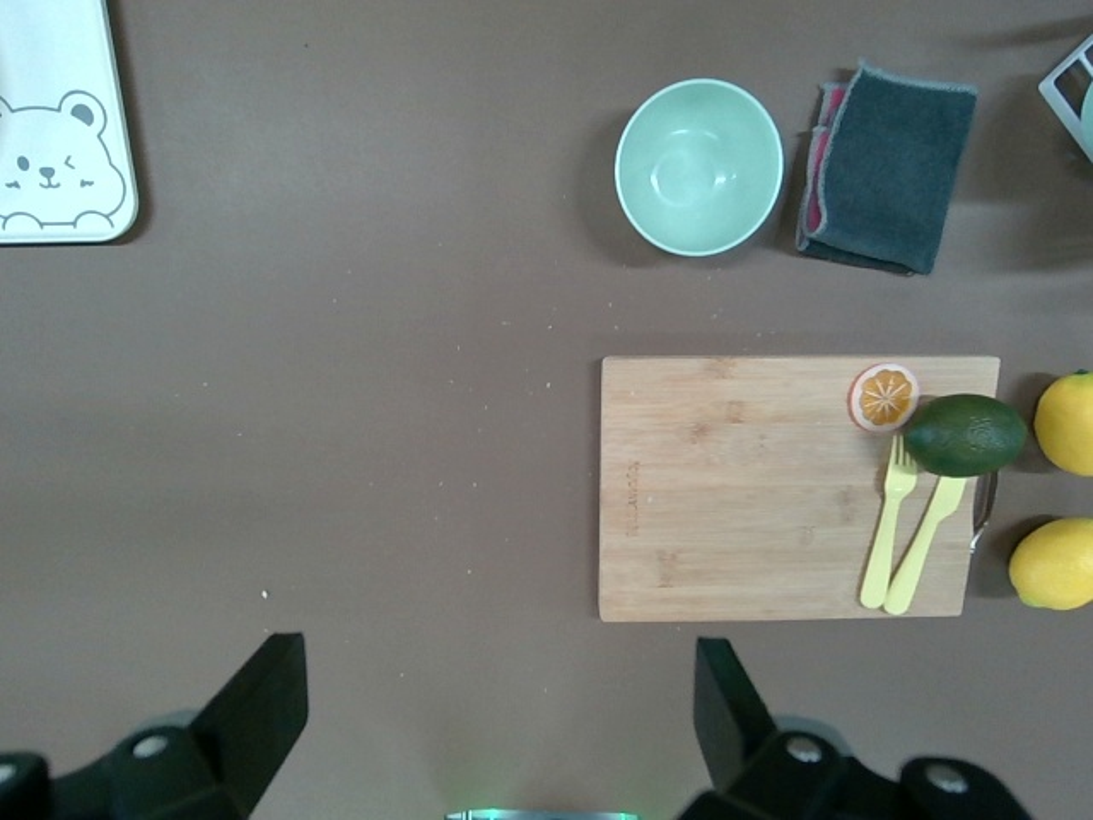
Width of the green bowl at column 701, row 146 please. (in millimeters) Answer: approx. 119 mm
